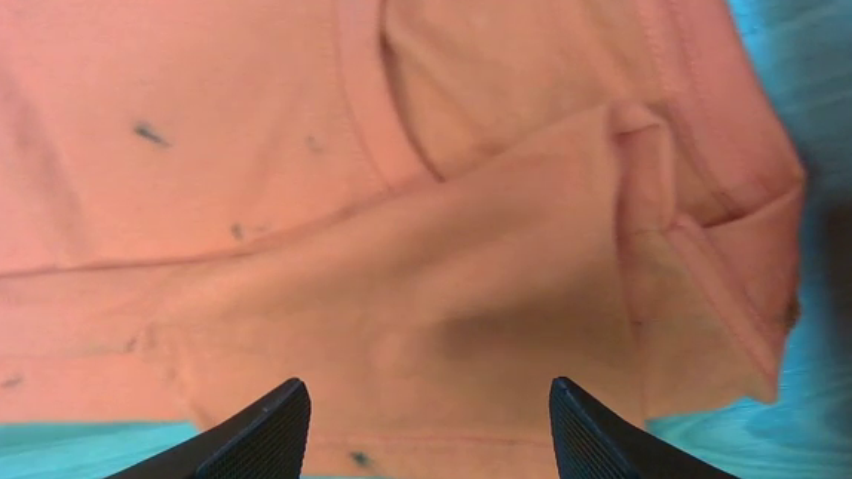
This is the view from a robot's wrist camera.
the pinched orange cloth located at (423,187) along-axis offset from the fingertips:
7.3 cm.
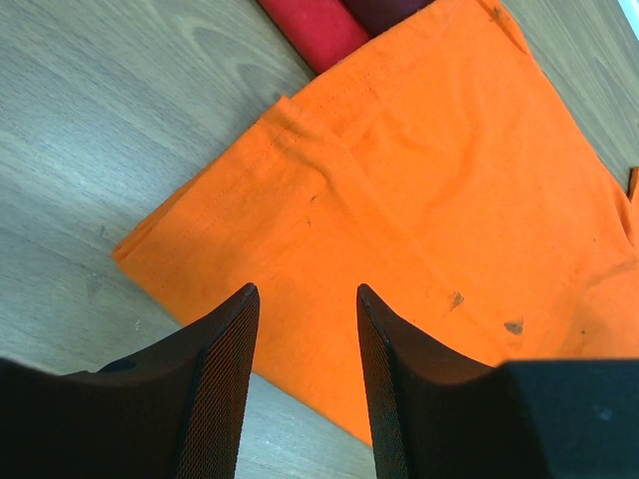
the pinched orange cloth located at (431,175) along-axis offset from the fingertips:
12.5 cm.
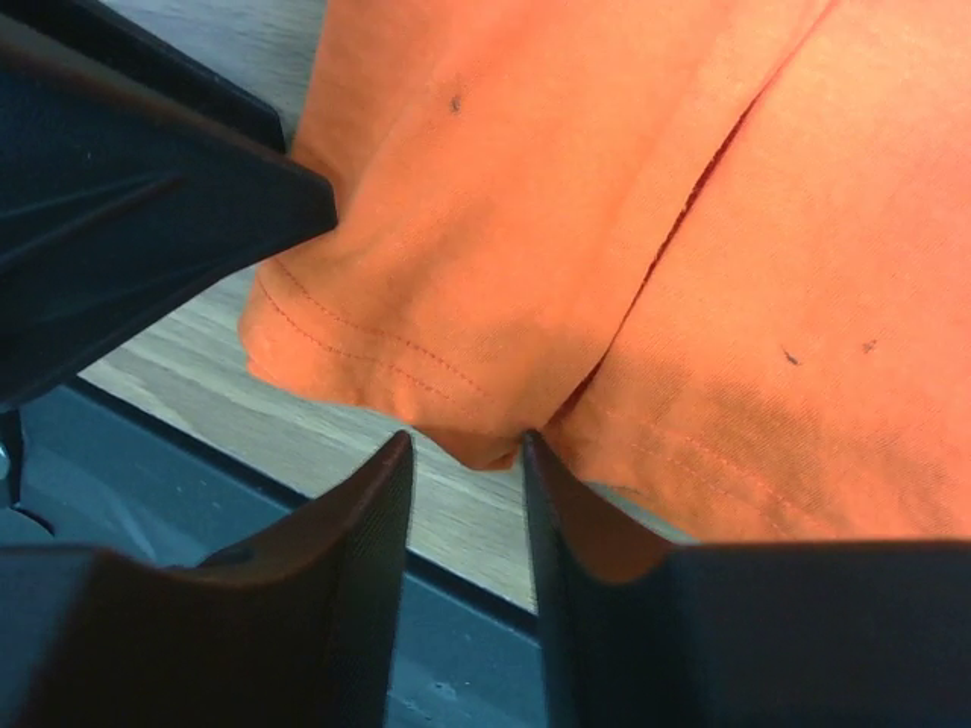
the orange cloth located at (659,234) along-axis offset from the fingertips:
1.8 cm.
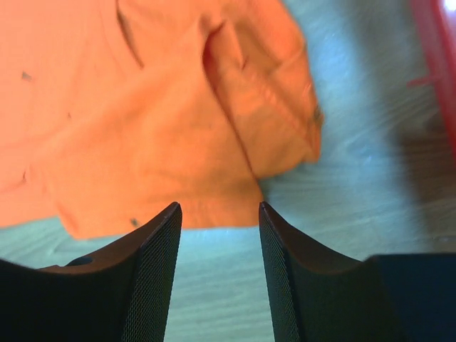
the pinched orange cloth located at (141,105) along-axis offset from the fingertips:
7.1 cm.
